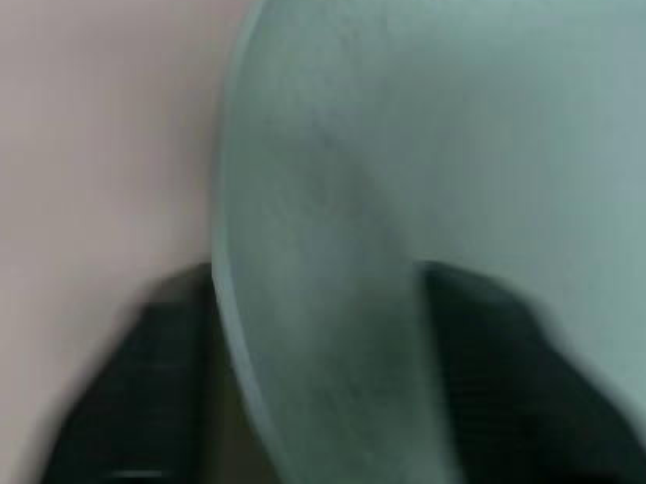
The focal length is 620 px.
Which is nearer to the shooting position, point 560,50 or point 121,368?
point 121,368

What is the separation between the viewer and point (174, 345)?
2.98 inches

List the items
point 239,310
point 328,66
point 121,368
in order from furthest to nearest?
point 328,66, point 239,310, point 121,368

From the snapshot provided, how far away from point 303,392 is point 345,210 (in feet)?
0.117

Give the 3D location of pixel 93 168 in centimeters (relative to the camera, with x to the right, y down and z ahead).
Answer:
(-4.3, -1.4, 11.2)

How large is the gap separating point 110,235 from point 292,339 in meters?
0.037

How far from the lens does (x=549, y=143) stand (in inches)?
5.24

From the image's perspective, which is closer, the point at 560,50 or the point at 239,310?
the point at 239,310

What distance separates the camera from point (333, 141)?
0.120 metres

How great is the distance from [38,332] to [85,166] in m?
0.032

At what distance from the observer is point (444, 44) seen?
0.447 feet

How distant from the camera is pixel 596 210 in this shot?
0.422 ft

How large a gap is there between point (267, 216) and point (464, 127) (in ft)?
0.161

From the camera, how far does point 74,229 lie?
108 millimetres

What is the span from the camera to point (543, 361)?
0.078 metres

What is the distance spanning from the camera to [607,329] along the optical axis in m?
0.122

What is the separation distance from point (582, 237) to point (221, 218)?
0.072 meters

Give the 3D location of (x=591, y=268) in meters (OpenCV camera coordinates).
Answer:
(0.051, 0.005, 0.124)

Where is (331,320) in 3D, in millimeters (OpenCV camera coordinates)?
(1, 13, 106)

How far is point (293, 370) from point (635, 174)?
8.4cm

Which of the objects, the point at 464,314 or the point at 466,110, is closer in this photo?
the point at 464,314

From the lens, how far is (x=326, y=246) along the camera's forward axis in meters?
0.112

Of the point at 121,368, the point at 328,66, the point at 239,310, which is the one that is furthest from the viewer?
the point at 328,66
